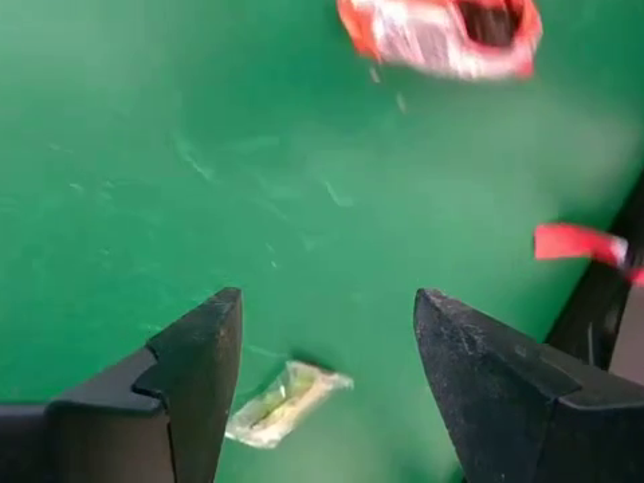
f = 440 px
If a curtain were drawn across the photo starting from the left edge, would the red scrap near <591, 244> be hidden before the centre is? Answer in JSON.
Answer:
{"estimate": "no"}
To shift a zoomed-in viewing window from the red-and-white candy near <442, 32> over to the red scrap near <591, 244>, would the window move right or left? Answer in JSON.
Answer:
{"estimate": "right"}
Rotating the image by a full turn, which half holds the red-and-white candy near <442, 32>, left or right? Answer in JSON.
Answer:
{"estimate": "right"}
